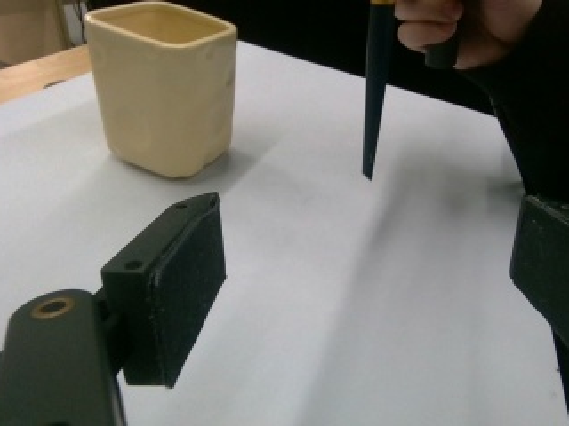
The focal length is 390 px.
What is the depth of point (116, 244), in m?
0.257
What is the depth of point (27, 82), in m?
0.426
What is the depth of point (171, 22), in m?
0.313
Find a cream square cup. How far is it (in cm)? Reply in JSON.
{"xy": [162, 47], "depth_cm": 24.4}
